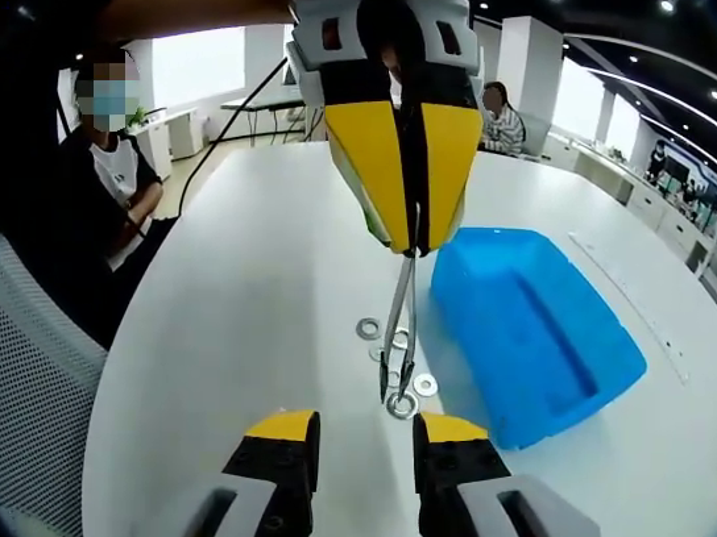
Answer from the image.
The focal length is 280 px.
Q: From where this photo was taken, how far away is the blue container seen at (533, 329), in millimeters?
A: about 197 mm
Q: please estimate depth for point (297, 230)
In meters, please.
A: about 0.298 m
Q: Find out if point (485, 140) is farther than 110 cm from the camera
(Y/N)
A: Y
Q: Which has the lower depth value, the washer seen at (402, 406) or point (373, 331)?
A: the washer seen at (402, 406)
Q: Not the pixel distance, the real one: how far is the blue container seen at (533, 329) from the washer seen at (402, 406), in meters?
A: about 0.133 m
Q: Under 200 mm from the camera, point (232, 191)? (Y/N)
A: N
